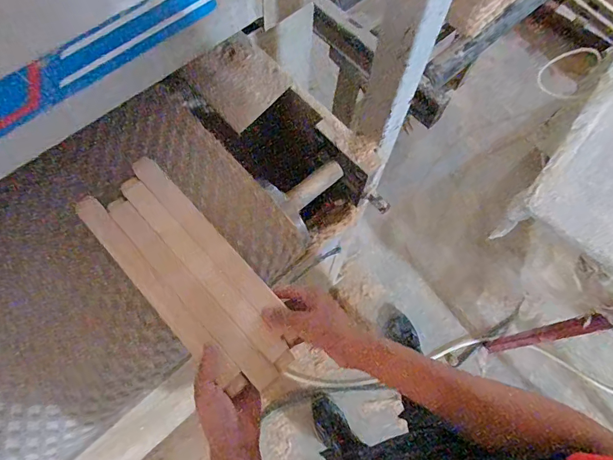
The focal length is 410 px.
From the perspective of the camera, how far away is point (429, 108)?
2.989ft

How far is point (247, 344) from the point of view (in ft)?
1.605

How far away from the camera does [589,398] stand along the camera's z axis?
55.15 inches

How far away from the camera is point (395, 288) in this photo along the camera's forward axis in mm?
1492

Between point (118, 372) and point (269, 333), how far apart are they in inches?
7.98

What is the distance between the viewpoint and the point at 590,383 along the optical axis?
1394 mm

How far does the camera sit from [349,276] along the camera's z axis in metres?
1.483

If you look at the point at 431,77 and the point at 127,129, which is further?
the point at 431,77

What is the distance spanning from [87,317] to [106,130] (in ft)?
0.877

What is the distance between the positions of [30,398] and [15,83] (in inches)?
14.11

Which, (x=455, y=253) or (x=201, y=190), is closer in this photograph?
(x=201, y=190)

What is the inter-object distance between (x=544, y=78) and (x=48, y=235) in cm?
201.8

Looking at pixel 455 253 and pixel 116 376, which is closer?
pixel 116 376

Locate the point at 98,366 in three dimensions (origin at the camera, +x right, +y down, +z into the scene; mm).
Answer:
(-260, 171, 510)

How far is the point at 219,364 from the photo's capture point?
0.475 metres

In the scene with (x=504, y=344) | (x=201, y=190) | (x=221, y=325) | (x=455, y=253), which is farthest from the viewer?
(x=455, y=253)

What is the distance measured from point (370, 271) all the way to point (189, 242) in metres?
1.052

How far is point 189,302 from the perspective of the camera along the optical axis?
1.649 feet

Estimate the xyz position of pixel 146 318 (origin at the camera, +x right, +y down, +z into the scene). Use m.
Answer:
(-0.208, 0.115, 0.528)

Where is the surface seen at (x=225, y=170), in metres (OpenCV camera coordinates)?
(-0.118, -0.087, 0.600)

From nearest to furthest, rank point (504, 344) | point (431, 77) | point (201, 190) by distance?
point (201, 190) < point (431, 77) < point (504, 344)

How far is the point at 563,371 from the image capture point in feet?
4.671

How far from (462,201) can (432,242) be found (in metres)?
0.208
